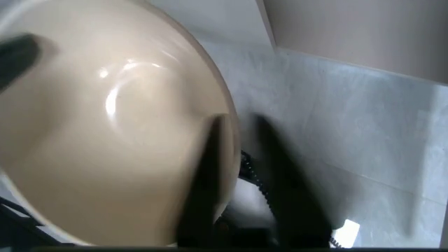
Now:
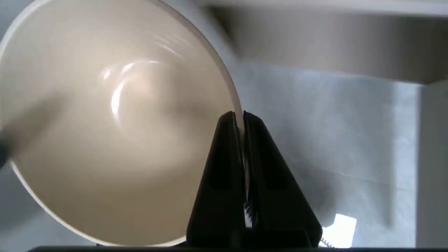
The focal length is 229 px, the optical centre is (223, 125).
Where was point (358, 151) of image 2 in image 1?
[385, 155]
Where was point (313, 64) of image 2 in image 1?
[352, 59]
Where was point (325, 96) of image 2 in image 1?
[357, 95]
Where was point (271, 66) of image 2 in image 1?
[304, 58]
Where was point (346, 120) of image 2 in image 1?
[377, 121]
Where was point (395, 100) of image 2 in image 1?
[434, 106]
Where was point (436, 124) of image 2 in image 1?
out of view
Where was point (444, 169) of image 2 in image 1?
out of view
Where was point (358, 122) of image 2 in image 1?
[390, 125]
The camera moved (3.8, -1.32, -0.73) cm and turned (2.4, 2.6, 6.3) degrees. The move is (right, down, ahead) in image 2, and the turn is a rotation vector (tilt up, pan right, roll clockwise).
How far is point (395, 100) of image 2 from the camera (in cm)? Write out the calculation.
In image 1: (434, 106)
Lens distortion: small
Without the rotation = (434, 106) rotated by (-2.4, -2.6, -6.3) degrees = (412, 95)
Disparity in x = 412 - 395 = 17 px
Pixels from centre = 412 - 223 = 189 px
Depth = (focal length × move right - pixels from centre × move ahead) / disparity = (229 × 3.8 - 189 × (-0.73)) / 17 = (870.2 - (-137.97)) / 17 = 1008.17 / 17 = 59.3 cm
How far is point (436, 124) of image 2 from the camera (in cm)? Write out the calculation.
In image 1: out of view, so can't triangulate
Estimated depth ≈ 43.5 cm
